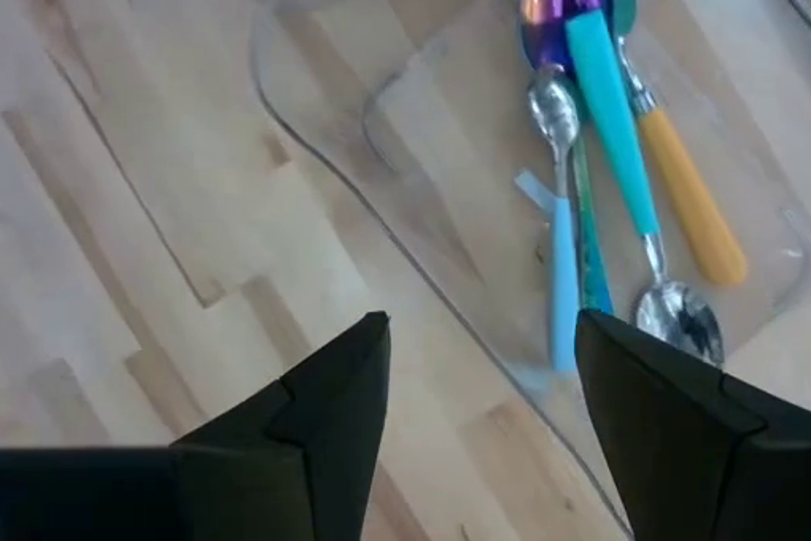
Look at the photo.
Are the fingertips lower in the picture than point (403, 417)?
no

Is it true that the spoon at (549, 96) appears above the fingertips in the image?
yes

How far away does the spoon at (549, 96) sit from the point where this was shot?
about 10.2in

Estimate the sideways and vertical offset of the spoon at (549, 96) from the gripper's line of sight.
right 1.6in / up 1.5in

